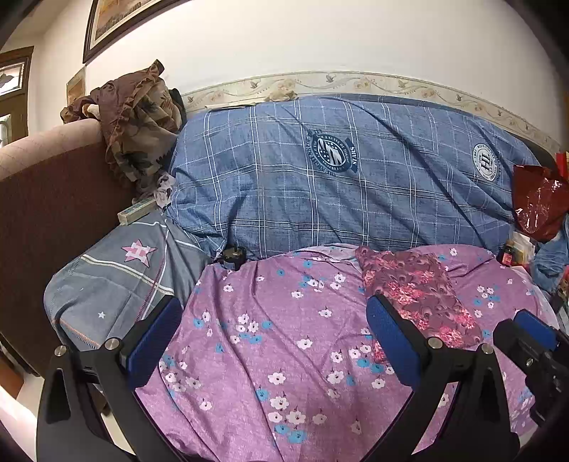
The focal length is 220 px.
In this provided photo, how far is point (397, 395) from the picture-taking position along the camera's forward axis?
0.22 meters

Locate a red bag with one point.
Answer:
[537, 203]

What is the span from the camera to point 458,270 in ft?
1.34

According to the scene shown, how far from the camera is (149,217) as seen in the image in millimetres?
618

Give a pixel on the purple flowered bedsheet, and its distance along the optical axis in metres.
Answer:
(285,320), 0.399 metres

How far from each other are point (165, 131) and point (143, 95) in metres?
0.16

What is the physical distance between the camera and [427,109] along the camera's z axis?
0.48 m

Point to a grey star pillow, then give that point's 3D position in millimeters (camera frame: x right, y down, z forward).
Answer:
(117, 270), at (-361, 89, 408)

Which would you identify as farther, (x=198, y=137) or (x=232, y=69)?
(x=232, y=69)

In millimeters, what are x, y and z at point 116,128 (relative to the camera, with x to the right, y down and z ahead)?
(-464, -306, 469)

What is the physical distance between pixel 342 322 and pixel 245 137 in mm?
533

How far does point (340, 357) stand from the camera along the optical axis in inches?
11.95

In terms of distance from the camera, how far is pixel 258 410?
24.0 cm

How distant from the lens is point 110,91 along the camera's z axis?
435mm

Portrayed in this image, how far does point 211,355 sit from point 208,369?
0.092 feet

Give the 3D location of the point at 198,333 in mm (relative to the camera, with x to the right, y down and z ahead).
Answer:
(-147, 198, 376)

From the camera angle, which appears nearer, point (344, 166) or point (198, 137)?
point (344, 166)

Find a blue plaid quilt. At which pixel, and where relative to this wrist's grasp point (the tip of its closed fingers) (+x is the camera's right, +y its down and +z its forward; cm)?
(338, 178), offset (16.8, -17.6, 41.1)

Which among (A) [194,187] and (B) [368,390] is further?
(A) [194,187]

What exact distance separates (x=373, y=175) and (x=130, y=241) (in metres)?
0.68

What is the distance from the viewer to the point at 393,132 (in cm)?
49.0
